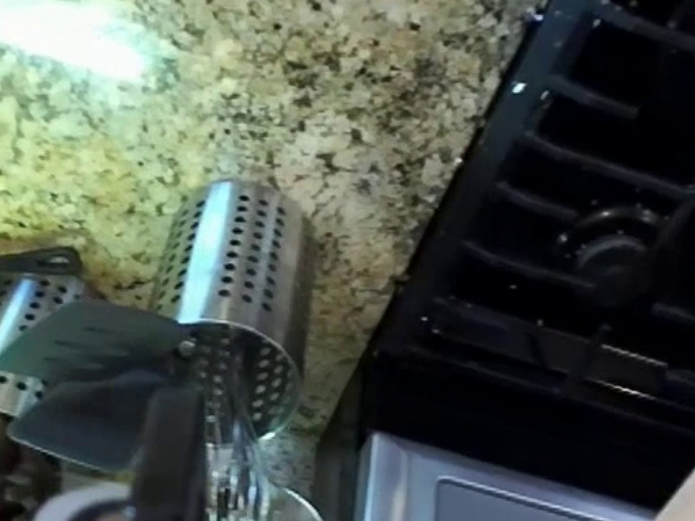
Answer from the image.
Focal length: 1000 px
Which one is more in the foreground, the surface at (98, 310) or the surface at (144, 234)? the surface at (98, 310)
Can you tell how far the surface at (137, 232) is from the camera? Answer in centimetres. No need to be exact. about 82 cm
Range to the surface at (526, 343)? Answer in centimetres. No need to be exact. about 86 cm
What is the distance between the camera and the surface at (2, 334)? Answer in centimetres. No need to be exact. about 77 cm
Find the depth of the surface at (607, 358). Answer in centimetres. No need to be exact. about 87 cm
